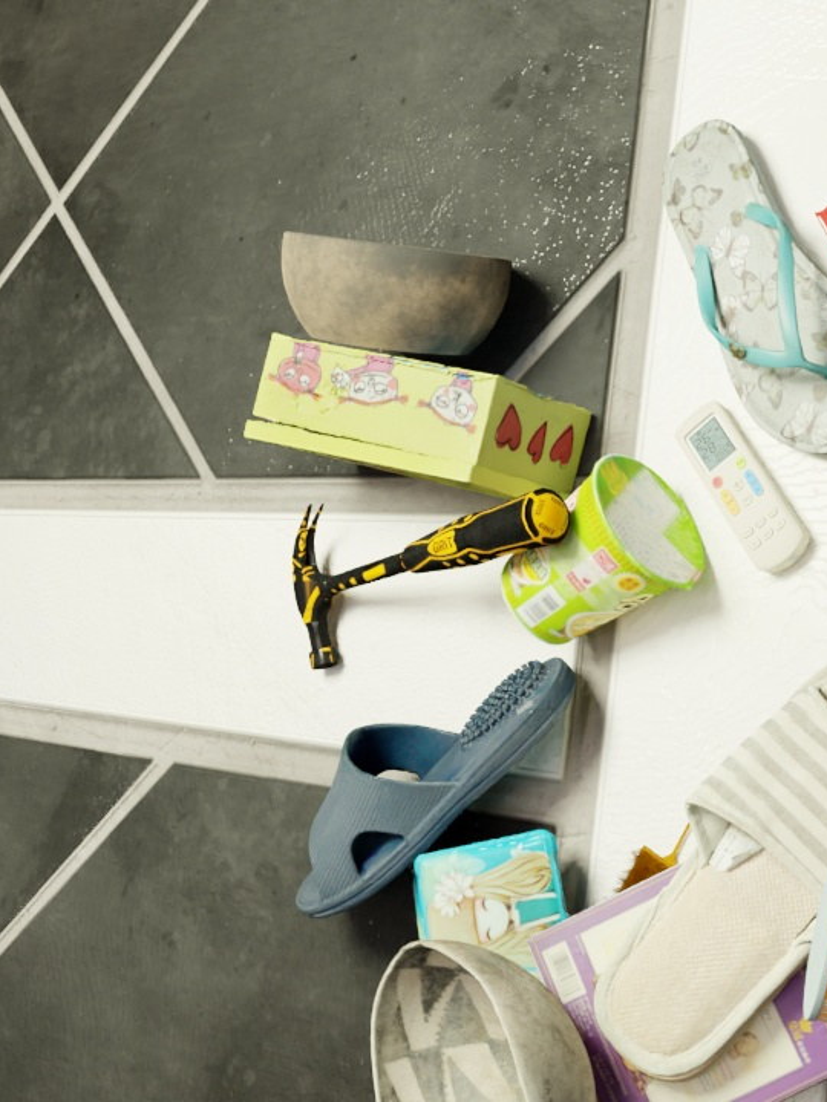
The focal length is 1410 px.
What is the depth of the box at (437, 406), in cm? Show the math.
Edge pixels: (258, 380), (581, 454)
Actual span ≈ 23.5 cm
Span in the image = √((581 − 258)² + (454 − 380)²) = 331 px
Depth = focal length × actual span ÷ span in the image = 1410 × 23.5 ÷ 331 = 100.1 cm
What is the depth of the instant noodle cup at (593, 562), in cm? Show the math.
Edge pixels: (674, 491), (532, 634)
Actual span ≈ 13.1 cm
Span in the image = √((674 − 532)² + (634 − 491)²) = 202 px
Depth = focal length × actual span ÷ span in the image = 1410 × 13.1 ÷ 202 = 91.4 cm
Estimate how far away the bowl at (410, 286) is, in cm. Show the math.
Edge pixels: (281, 280), (504, 308)
Actual span ≈ 16.0 cm
Span in the image = √((504 − 281)² + (308 − 280)²) = 225 px
Depth = focal length × actual span ÷ span in the image = 1410 × 16.0 ÷ 225 = 100.3 cm
